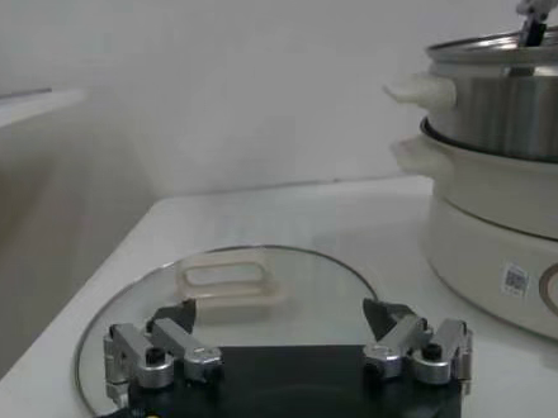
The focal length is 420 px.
Where along the depth axis is the handle at x=226, y=276, counting from the camera?
about 38.4 centimetres
Camera distance of the spot at pixel x=455, y=215?
about 36.6 centimetres
What's the depth of the spot at pixel x=181, y=10 in this frame?
about 63.6 centimetres
How far does the spot at pixel x=264, y=340 lie from the point of view of this shot?
about 36.6 centimetres
What depth would a depth sensor at the camera report for the spot at pixel x=91, y=383?
about 33.4 centimetres
